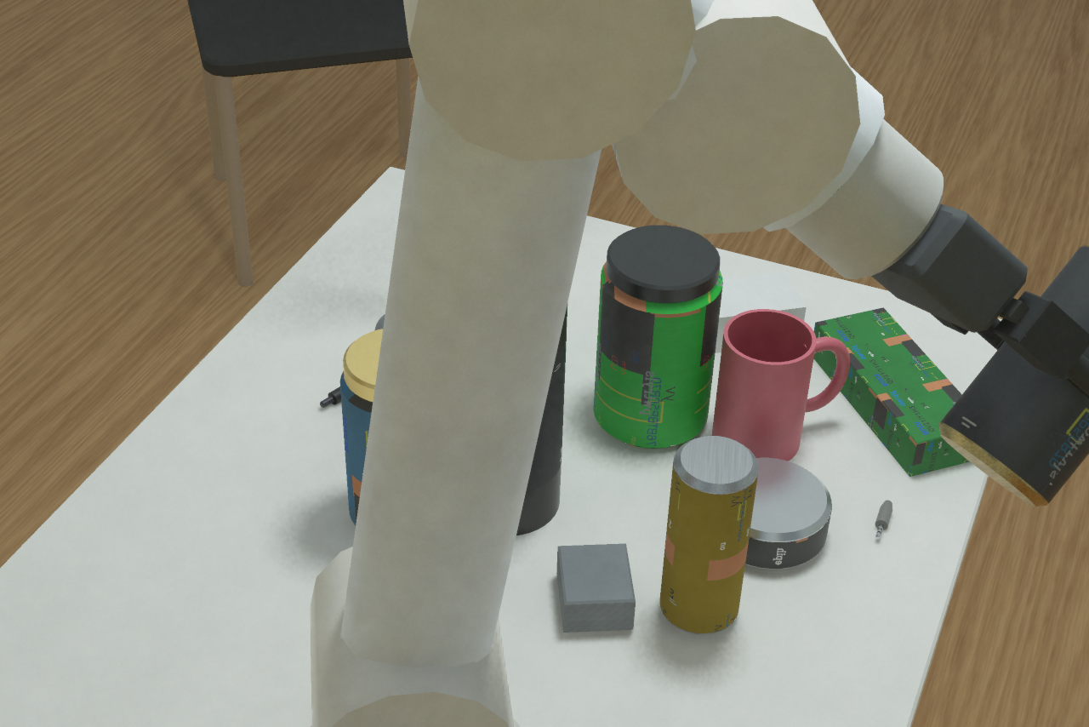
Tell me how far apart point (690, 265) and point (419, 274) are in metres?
0.475

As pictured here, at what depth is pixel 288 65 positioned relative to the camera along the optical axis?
2727mm

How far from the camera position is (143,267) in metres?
3.020

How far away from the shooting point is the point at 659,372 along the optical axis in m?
1.161

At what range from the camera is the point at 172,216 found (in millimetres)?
3158

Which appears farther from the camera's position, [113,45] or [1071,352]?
[113,45]

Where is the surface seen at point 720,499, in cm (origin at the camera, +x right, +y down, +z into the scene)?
(10.7, 8.3, 98.8)

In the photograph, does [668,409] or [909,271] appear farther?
[668,409]

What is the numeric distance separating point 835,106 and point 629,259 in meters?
0.467

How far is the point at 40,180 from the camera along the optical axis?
324.8 centimetres

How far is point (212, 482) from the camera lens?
46.17 inches

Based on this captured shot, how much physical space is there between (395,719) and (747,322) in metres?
0.482

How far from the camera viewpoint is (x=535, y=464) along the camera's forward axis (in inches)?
43.36

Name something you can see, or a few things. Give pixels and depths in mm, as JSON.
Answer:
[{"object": "block", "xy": [595, 587], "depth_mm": 1059}, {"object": "mug", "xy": [770, 389], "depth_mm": 1153}]

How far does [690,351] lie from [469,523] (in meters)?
0.420

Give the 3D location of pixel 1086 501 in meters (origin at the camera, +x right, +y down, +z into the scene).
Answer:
(0.863, 0.220, 2.574)

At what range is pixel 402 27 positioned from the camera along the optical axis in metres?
2.809

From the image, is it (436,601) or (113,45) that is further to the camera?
(113,45)
